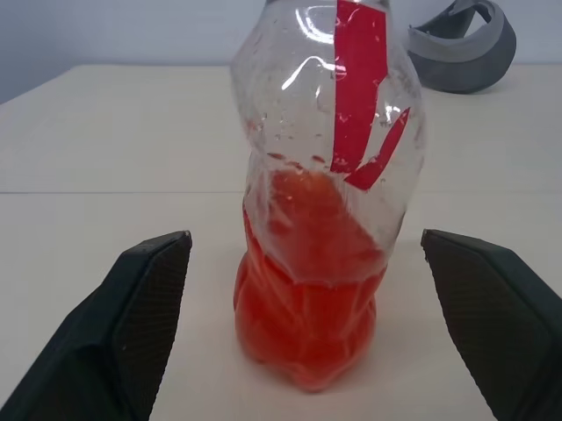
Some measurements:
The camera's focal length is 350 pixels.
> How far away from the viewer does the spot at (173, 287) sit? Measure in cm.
That's 8.7 cm.
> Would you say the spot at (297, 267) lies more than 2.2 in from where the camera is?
Yes
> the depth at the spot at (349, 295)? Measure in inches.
The depth is 4.3 in.
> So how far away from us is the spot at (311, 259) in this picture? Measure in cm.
It's 9.7 cm away.
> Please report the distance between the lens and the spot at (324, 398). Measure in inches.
Depth: 5.3 in.
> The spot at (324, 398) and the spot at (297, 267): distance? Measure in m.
~0.068 m
